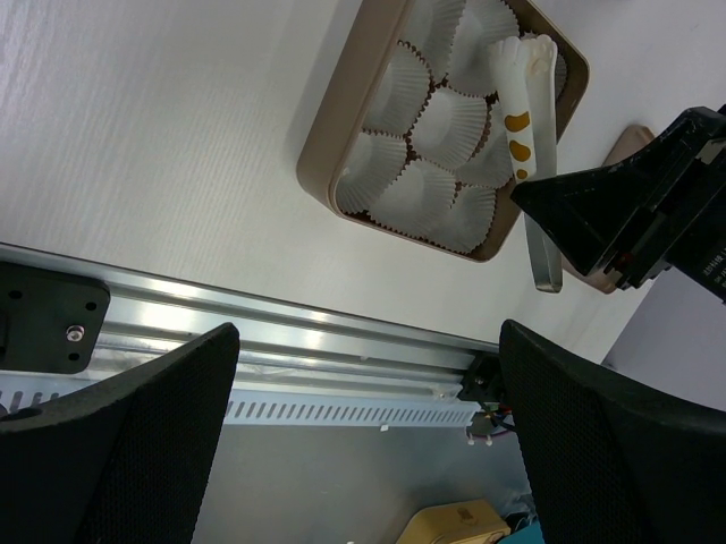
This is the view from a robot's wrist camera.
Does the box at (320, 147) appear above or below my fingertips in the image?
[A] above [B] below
A
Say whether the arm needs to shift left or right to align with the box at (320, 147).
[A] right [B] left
B
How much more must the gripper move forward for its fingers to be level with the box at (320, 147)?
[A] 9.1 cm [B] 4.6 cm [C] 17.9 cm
C
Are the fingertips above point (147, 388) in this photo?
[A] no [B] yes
B
